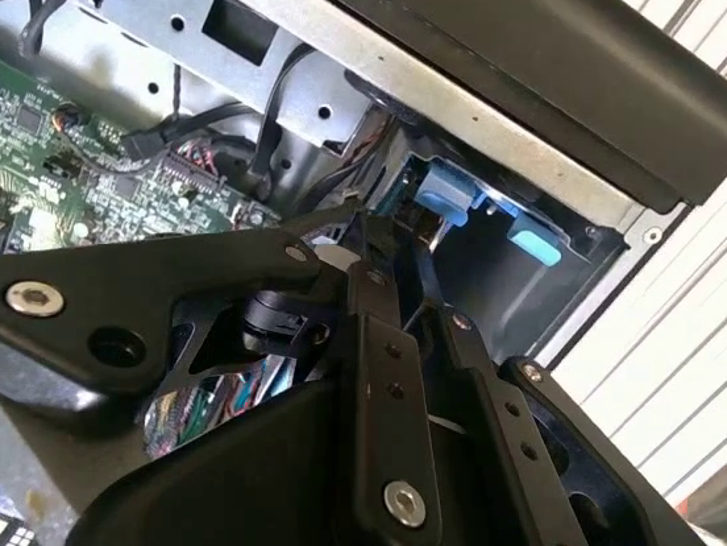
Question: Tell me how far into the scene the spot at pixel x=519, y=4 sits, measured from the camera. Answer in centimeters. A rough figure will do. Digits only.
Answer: 12

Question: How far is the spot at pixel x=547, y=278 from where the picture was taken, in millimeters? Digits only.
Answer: 190

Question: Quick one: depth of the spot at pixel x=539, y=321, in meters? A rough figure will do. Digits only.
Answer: 0.18

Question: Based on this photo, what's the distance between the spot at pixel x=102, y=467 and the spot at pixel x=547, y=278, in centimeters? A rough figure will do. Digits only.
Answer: 16

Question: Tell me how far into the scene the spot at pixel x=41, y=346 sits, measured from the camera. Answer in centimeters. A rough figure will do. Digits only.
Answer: 6

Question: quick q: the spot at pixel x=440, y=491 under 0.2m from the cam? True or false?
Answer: True

